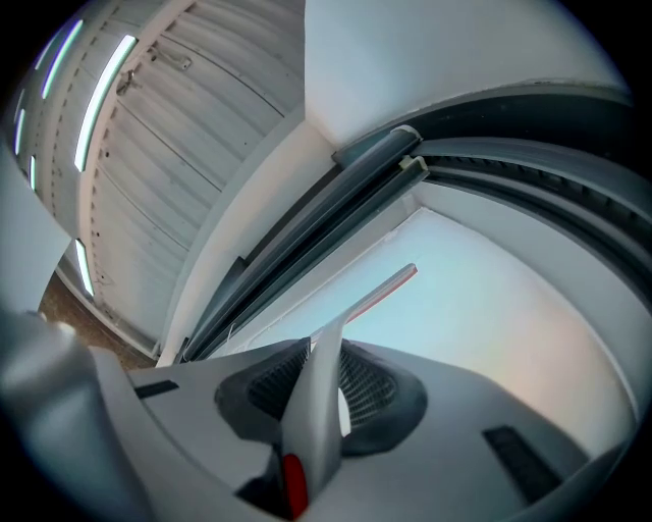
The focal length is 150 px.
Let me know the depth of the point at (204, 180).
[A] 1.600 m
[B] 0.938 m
[B]
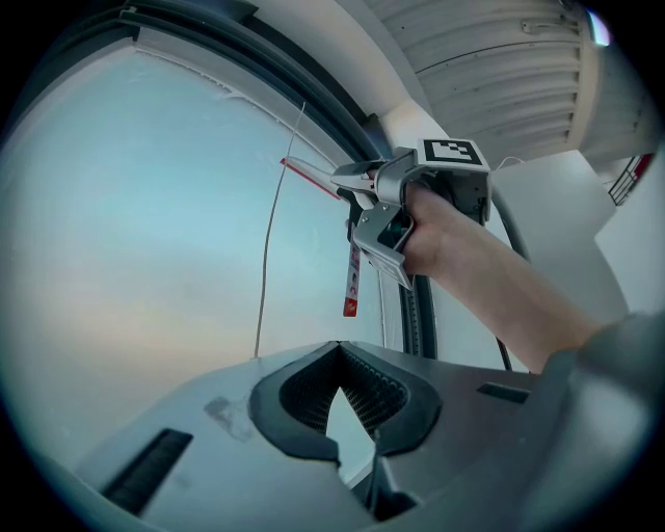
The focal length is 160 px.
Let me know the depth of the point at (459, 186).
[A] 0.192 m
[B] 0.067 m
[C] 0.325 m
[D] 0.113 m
[D]
